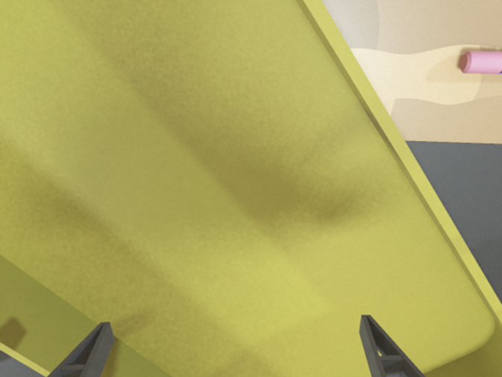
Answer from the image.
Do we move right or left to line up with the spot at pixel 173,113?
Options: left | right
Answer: left
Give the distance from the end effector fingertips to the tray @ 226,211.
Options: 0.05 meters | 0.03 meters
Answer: 0.05 meters
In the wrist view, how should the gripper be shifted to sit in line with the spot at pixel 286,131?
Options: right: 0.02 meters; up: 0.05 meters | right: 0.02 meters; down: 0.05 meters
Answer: right: 0.02 meters; up: 0.05 meters
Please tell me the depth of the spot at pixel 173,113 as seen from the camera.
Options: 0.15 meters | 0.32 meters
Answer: 0.15 meters
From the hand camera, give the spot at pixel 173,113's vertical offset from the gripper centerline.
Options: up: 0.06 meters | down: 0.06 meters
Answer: up: 0.06 meters
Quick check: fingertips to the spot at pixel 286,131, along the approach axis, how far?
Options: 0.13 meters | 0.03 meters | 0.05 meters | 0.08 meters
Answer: 0.05 meters
